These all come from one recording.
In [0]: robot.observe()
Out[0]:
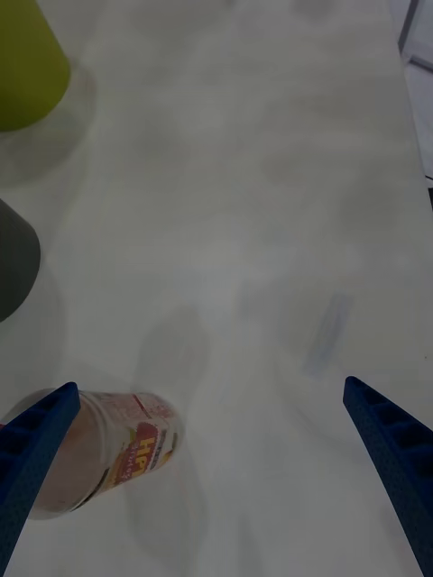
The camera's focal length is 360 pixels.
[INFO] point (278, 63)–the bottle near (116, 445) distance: 0.452 m
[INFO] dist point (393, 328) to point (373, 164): 0.173 m
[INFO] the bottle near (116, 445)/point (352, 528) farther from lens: point (352, 528)
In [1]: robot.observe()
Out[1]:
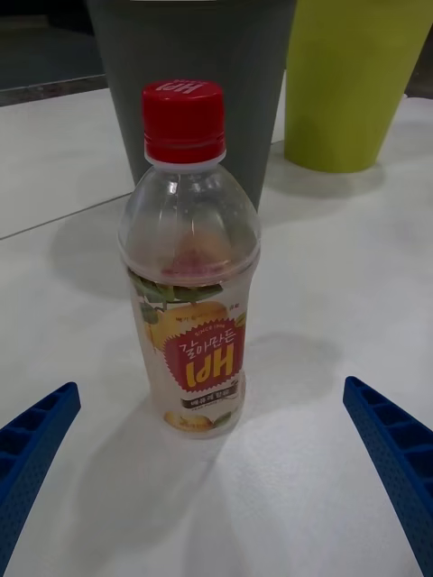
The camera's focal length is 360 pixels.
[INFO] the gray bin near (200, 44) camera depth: 0.280 m
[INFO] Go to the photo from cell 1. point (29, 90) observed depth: 3.276 m
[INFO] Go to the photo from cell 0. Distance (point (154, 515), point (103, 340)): 0.173 m
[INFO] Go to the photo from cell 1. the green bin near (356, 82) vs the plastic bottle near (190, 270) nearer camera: the plastic bottle
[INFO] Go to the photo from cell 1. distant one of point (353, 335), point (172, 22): point (353, 335)
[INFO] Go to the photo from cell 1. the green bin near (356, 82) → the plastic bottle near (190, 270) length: 0.461 m
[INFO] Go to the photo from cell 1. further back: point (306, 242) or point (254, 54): point (306, 242)
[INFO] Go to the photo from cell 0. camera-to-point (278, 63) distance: 0.431 m
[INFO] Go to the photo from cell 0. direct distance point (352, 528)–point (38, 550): 0.283 m
